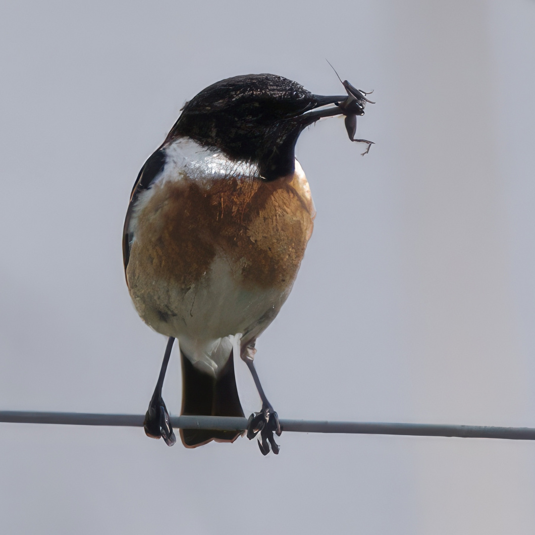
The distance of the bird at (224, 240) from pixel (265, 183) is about 2.1 cm.
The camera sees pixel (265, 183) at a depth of 28.1 cm.
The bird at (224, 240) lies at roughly 27.6 cm from the camera.
